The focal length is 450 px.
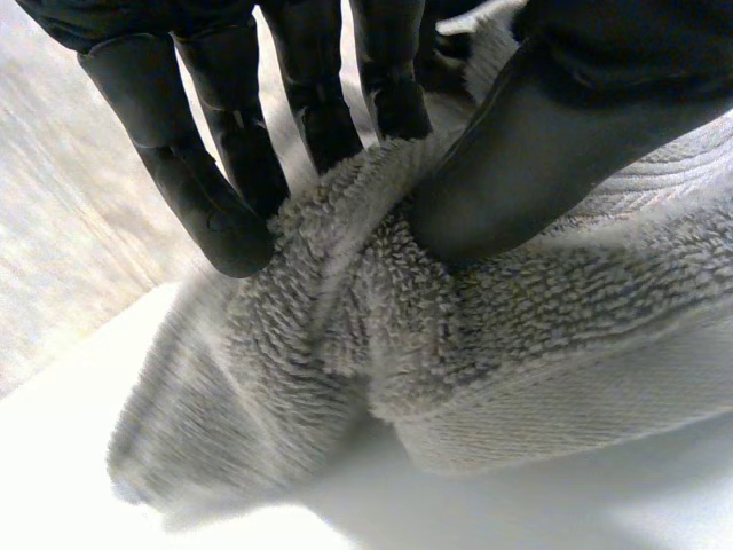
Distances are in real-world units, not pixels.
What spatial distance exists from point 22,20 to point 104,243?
0.279 meters

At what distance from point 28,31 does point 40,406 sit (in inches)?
17.58

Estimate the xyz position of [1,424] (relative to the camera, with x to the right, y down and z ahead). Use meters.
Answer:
(-0.382, 0.152, 0.465)

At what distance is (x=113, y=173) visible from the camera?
60.2 cm

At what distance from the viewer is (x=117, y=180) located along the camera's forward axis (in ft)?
1.987

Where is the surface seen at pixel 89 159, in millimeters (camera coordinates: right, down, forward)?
(-365, -157, 586)

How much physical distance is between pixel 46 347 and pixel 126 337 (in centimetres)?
14.9

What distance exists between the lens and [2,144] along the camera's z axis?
0.535 metres

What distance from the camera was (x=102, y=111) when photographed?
59.0 cm

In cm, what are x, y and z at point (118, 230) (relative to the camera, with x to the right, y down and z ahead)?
(-34.0, -6.6, 61.0)

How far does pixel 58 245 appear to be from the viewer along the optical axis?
1.878ft

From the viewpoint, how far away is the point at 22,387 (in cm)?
55.0

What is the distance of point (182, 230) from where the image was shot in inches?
25.92

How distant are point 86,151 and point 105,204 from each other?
70mm

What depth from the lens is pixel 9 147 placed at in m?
0.539

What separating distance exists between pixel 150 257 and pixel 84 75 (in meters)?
0.248

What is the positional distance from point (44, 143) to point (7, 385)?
0.304m

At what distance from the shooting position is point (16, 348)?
0.554 m
